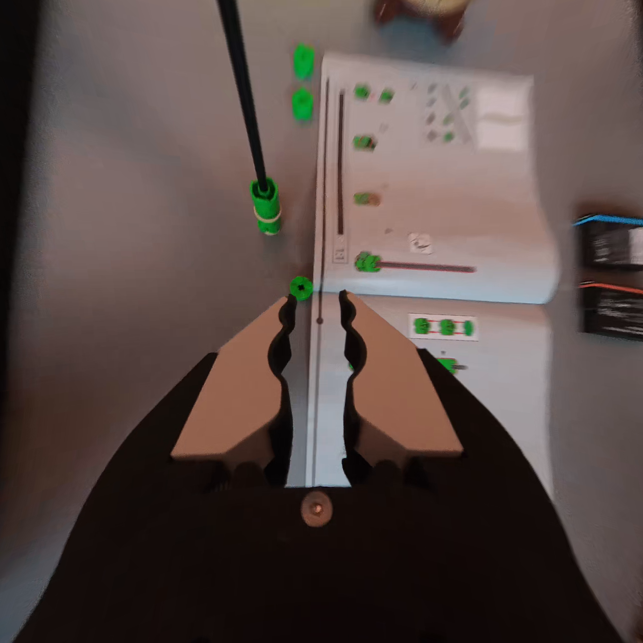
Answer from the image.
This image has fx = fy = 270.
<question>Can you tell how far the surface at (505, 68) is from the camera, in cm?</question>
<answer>That's 22.9 cm.</answer>
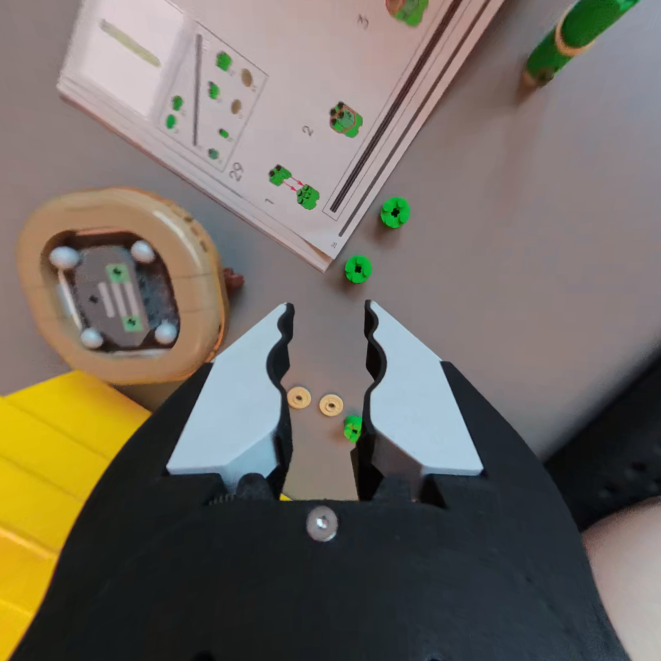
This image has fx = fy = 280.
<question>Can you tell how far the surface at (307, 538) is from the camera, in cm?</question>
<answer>That's 4.9 cm.</answer>
